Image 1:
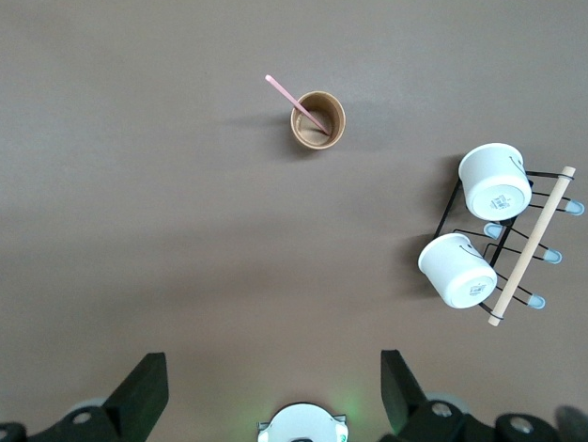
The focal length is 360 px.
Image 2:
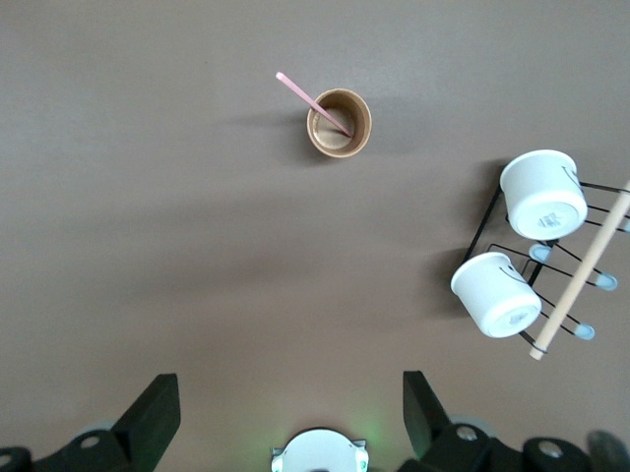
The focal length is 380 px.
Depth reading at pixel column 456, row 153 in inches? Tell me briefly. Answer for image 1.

Depth: 25.7 in.

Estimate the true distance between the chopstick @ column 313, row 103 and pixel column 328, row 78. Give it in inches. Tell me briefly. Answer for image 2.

About 5.5 in, straight-line.

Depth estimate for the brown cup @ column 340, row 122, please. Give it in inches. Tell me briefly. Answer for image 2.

Roughly 21.7 in.

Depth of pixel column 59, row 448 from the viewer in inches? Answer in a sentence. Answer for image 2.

Pixel column 59, row 448 sits about 28.8 in away.

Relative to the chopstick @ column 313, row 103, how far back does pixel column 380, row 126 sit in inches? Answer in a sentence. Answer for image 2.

Pixel column 380, row 126 is farther by 5.3 in.

